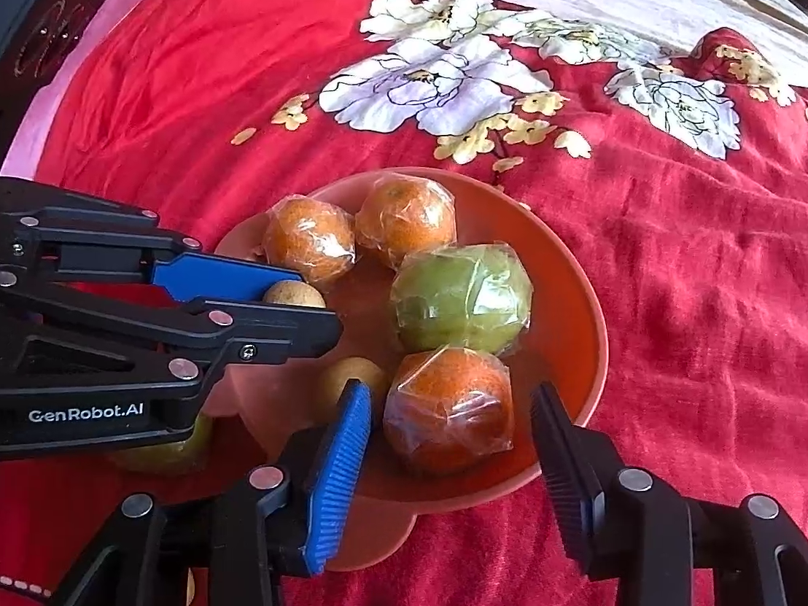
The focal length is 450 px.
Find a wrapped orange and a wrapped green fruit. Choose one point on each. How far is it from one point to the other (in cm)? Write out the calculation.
Wrapped orange: at (448, 412), depth ≈ 11.9 cm
Wrapped green fruit: at (462, 299), depth ≈ 14.3 cm
Offset in the image plane ≈ 3.1 cm
Depth offset = 14.3 - 11.9 = 2.4 cm
Straight-line distance = √(offset in the image plane² + depth offset²) = √(3.1² + 2.4²) = 3.9 cm
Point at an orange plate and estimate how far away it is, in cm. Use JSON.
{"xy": [572, 313], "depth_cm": 15.5}
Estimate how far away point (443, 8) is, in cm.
40.8
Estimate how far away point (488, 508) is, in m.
0.122
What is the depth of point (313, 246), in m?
0.169
